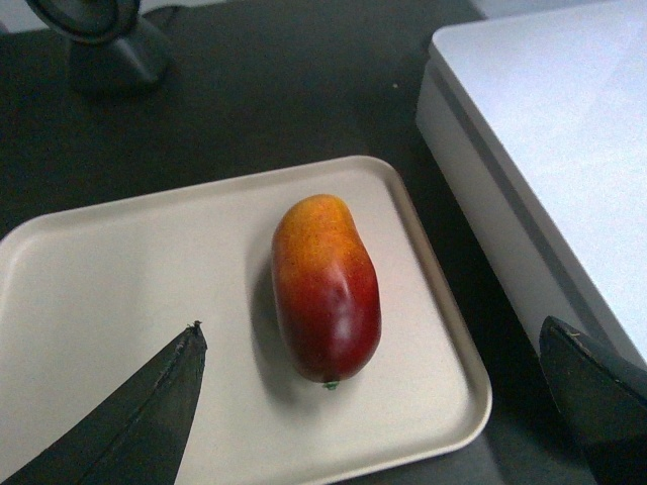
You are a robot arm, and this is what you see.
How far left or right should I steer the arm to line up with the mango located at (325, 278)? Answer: 0.012 m to the left
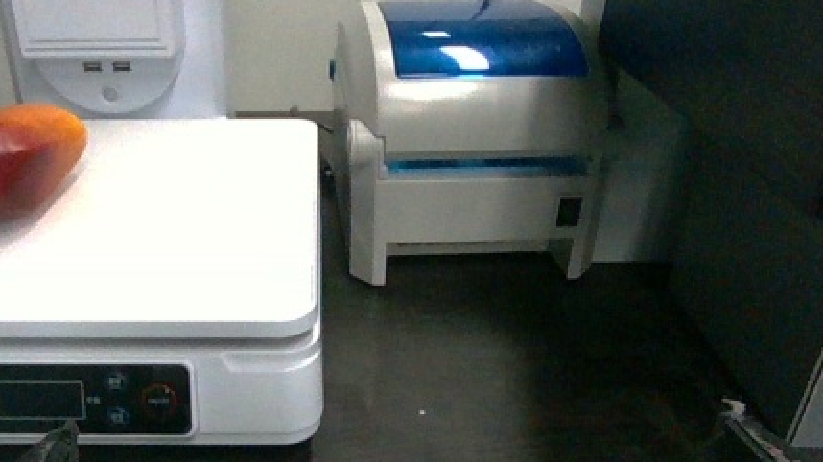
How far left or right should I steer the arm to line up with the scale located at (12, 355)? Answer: 0.153 m to the left
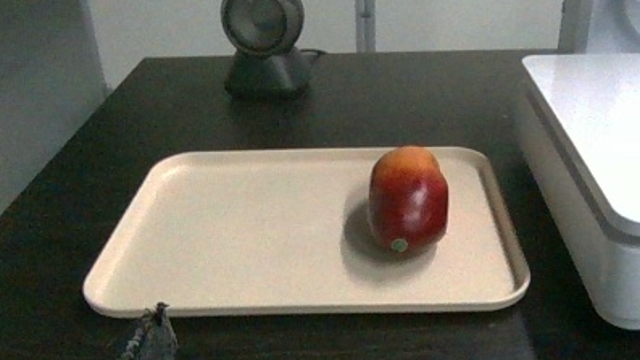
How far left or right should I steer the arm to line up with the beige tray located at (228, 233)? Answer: 0.124 m to the left
